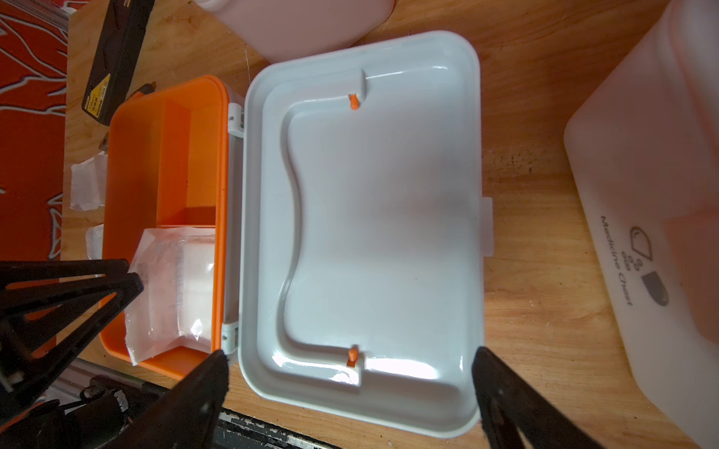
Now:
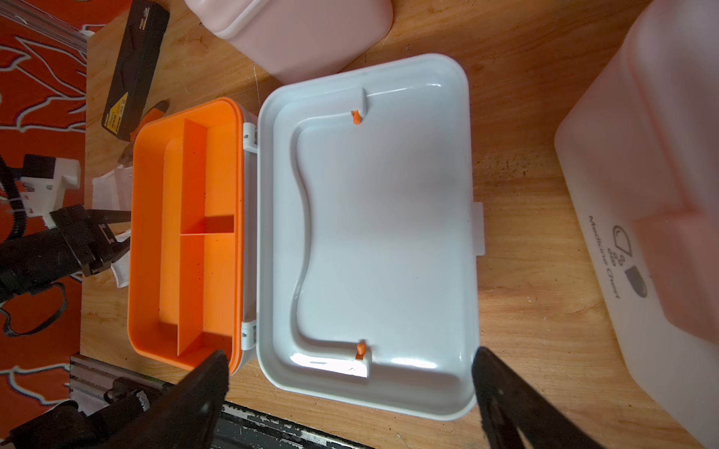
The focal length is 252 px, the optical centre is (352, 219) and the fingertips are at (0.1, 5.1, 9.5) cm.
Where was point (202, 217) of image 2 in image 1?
[182, 207]
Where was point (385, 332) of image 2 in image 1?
[379, 337]
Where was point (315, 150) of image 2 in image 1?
[308, 138]
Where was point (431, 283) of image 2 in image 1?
[431, 285]
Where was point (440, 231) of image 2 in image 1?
[442, 229]
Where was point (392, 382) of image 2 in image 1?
[387, 393]
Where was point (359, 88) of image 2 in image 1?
[358, 69]
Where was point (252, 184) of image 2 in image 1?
[237, 172]
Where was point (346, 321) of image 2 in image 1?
[337, 323]
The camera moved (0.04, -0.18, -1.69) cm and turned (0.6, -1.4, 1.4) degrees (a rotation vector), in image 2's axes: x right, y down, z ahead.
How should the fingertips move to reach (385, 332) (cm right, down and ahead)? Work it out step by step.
Same point in image 1: (379, 337)
Lens distortion: small
Corrected for the turn = (379, 337) rotated by (-0.6, 1.4, -1.4) degrees = (388, 340)
Shift in y = 340 - 332 = 8 px, too small to triangulate
Depth by eye ≈ 18.7 cm
Right of the camera ≈ 2.4 cm
Down from the camera ≈ 7.8 cm
Offset = (right, down, depth) - fingertips = (2.4, 7.8, 18.7) - (0.1, 5.1, 9.5) = (2.3, 2.7, 9.2) cm
Between the fingers? no
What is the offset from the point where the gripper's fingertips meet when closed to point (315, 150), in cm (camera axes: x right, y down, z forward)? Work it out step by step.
Same point in image 1: (308, 138)
Lens distortion: small
Corrected for the turn = (308, 138) rotated by (-0.6, 1.4, -1.4) degrees = (313, 142)
Shift in y = 142 - 150 = -8 px, too small to triangulate
Depth by eye ≈ 21.6 cm
Right of the camera ≈ -3.1 cm
Down from the camera ≈ -5.5 cm
Offset = (right, down, depth) - fingertips = (-3.1, -5.5, 21.6) - (0.1, 5.1, 9.5) = (-3.2, -10.6, 12.1) cm
Between the fingers? no
